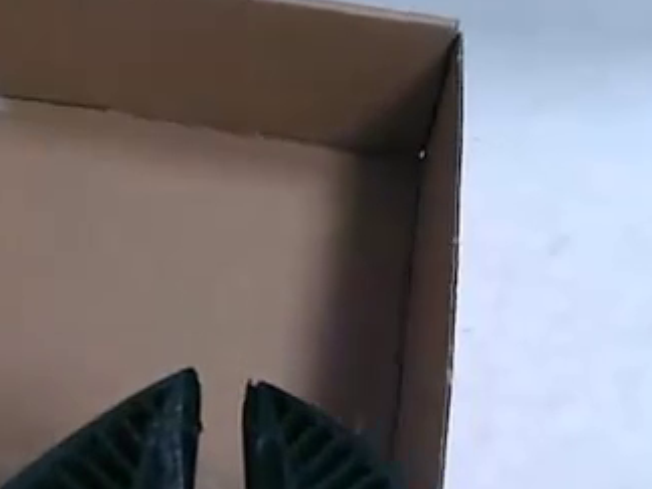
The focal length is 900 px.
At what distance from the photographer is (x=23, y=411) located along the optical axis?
230 millimetres

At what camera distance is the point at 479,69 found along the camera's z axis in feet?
1.131

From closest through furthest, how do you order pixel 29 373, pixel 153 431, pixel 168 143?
pixel 153 431 < pixel 29 373 < pixel 168 143

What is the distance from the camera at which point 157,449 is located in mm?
116

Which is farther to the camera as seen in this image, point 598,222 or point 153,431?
point 598,222

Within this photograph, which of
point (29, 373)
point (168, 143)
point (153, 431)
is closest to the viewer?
point (153, 431)

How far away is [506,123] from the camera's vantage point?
327mm

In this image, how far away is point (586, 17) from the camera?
37.0cm

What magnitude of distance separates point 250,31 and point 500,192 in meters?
0.099

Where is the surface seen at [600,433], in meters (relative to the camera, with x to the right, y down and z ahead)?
(0.074, 0.051, 0.249)

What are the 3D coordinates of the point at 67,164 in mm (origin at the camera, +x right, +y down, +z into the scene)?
(-83, -26, 287)

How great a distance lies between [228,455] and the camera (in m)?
0.227

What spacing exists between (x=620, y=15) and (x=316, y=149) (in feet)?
0.493

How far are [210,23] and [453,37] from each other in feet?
0.226

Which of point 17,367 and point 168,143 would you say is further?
point 168,143

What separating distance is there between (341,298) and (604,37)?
17.2cm

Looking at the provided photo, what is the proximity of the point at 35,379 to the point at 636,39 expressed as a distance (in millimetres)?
261

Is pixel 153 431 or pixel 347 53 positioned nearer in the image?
pixel 153 431

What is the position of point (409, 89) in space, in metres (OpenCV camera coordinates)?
(0.025, -0.046, 0.276)

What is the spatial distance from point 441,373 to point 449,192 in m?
0.057

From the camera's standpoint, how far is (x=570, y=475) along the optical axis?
0.240 m

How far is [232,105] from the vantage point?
290mm

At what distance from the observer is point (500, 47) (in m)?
0.354
